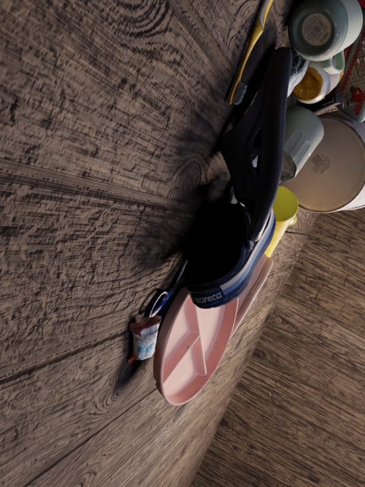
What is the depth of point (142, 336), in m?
0.809
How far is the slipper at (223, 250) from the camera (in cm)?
87.3
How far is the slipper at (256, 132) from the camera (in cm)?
82.0
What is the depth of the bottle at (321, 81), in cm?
105.5
